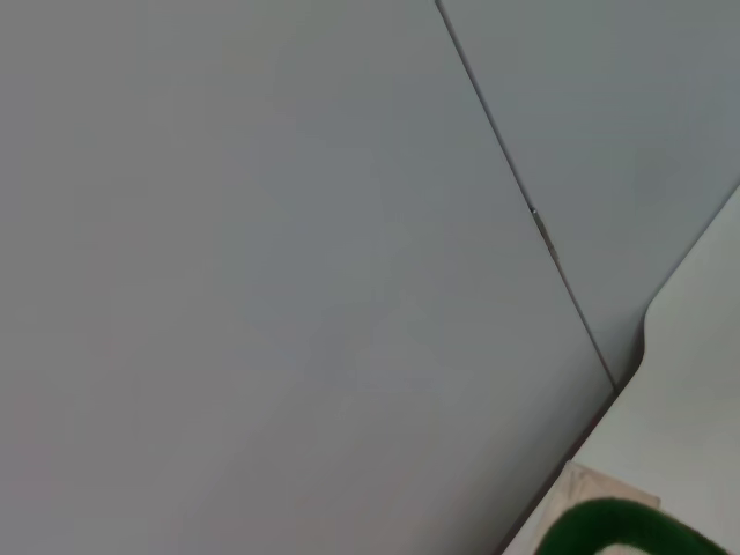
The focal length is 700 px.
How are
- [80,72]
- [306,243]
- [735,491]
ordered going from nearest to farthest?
[80,72] < [306,243] < [735,491]

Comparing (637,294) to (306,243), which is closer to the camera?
(306,243)

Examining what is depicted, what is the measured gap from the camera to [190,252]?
0.991 feet

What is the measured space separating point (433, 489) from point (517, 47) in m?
0.269

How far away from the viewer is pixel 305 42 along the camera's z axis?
30.7cm

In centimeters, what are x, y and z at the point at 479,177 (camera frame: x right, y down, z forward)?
(6.5, -5.7, 39.1)

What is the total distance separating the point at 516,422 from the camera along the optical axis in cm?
47.9

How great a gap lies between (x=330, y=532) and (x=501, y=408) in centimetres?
13.9

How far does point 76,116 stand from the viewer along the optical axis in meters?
0.261

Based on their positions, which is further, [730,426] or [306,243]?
[730,426]

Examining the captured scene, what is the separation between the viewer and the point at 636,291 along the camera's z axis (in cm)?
51.8

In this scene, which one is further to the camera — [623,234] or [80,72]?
[623,234]

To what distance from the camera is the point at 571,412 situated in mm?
515

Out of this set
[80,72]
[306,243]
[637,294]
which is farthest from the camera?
[637,294]

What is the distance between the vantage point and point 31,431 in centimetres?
28.3

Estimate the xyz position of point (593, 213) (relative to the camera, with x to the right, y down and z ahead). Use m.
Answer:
(0.151, -0.044, 0.460)

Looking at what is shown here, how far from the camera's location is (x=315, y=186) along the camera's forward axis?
1.082 ft

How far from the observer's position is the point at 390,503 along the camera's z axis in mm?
427

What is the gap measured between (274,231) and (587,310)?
260 mm

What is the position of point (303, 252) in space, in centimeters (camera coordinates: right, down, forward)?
(-2.8, -1.3, 33.6)

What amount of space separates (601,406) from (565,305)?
112mm

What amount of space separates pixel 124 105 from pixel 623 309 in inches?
15.06

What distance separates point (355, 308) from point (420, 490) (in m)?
0.144
